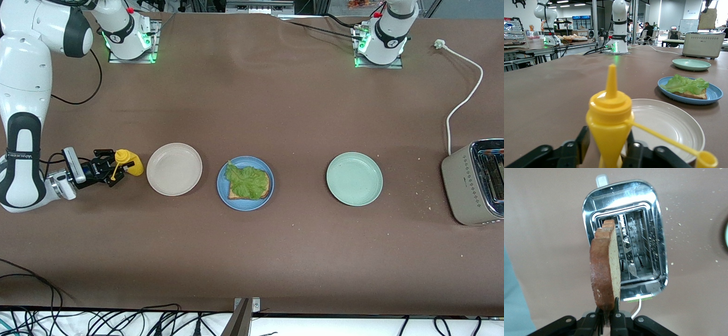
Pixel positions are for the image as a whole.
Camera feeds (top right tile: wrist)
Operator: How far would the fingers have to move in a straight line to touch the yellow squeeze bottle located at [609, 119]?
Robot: ~7.4cm.
